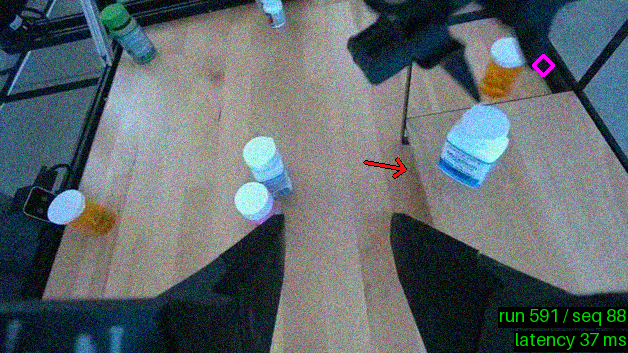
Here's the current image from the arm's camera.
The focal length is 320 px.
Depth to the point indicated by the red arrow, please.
Approximately 40.5 centimetres.

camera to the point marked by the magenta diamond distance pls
Approximately 43.9 centimetres.

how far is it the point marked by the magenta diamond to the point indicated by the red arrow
Approximately 25.3 centimetres.

